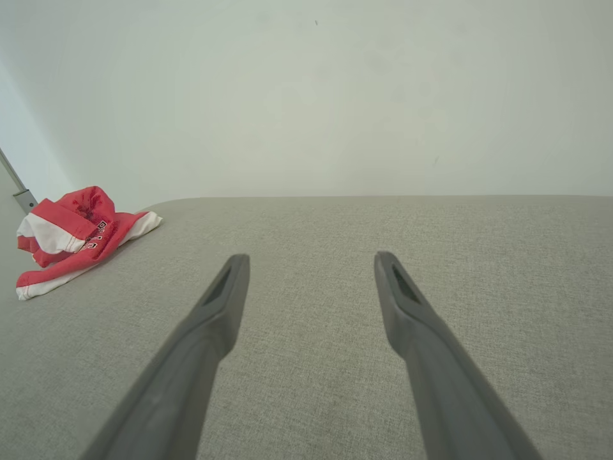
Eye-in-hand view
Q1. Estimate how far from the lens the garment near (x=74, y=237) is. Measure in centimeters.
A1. 42.4 cm

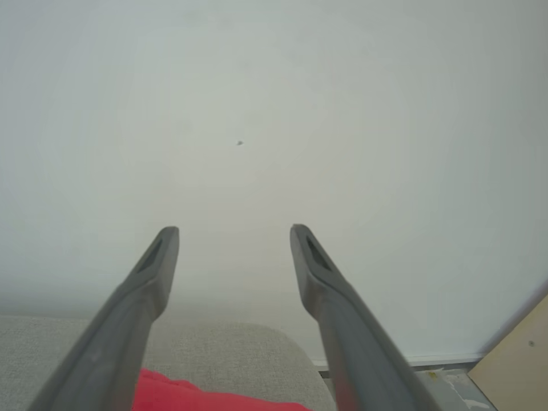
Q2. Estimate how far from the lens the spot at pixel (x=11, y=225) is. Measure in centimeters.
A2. 31.3 cm

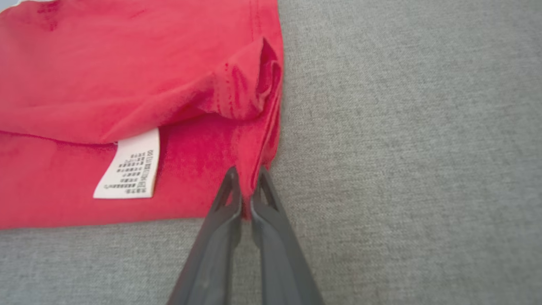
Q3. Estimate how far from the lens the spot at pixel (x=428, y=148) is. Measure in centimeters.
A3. 10.8 cm

